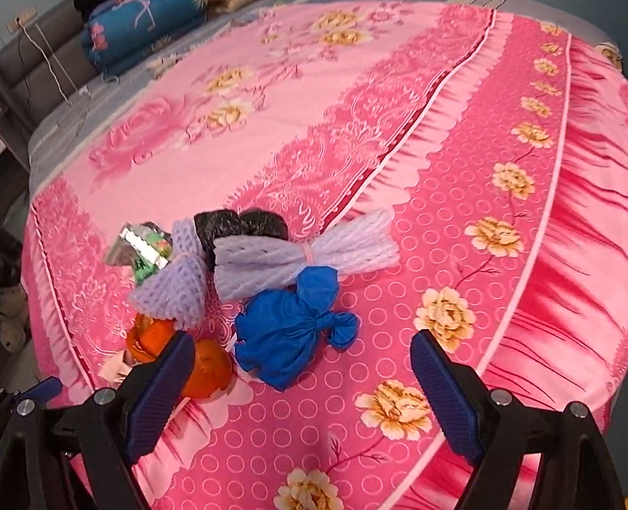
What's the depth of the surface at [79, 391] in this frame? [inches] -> Roughly 9.7 inches.
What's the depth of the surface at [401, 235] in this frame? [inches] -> Roughly 10.7 inches.
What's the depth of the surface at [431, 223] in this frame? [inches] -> Roughly 10.6 inches.
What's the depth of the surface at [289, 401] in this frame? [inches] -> Roughly 8.4 inches.
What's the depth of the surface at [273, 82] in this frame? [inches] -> Roughly 19.6 inches.
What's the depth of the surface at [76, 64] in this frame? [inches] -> Roughly 43.2 inches.
